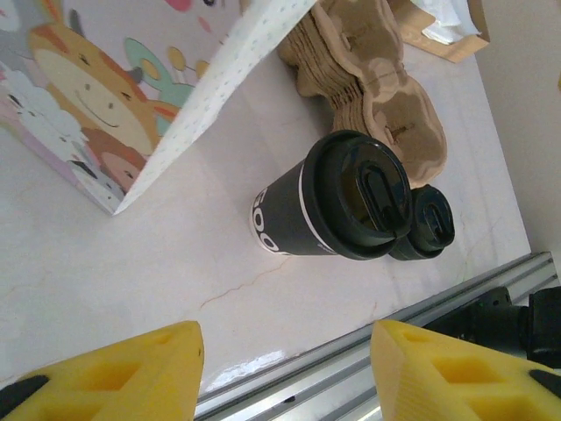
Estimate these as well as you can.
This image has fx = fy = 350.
**How much distance separates the camera from pixel (97, 329)?**
22.7cm

**How far does pixel (506, 226) lie from the point of view of this shot?**
56.4cm

**distance pixel (365, 103) and pixel (506, 226)**
41.6cm

**pixel (92, 231) or pixel (367, 407) nearer to camera**
Pixel (92, 231)

**Hey, which is nearer the camera, pixel (217, 161) or pixel (123, 403)?**
Pixel (123, 403)

**camera to pixel (365, 103) distance pls**
30.0cm

